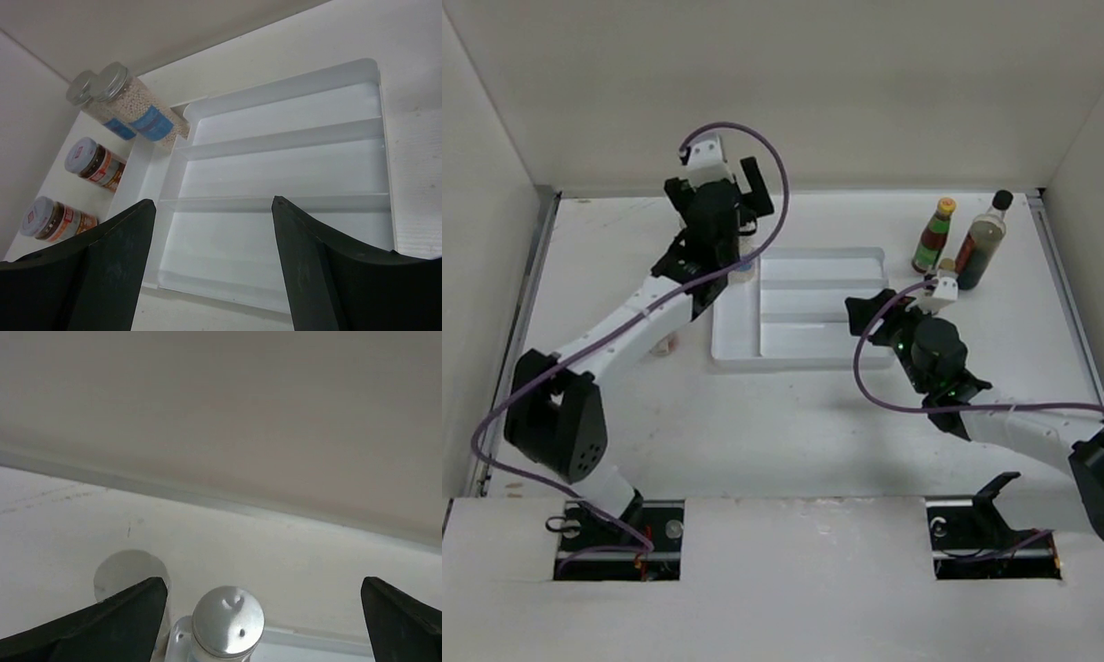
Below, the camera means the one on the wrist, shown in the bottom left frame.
**By how much, and which way, is the grey-lidded blue-label jar at (x=228, y=622) off to the side of the gripper? Tell me briefly.**
My estimate is 1.2 in to the left.

**Along the line the hand is pointing, how far ahead of the fingertips does the grey-lidded blue-label jar at (x=228, y=622) lie? Tell me briefly.**
Estimated 1.8 in.

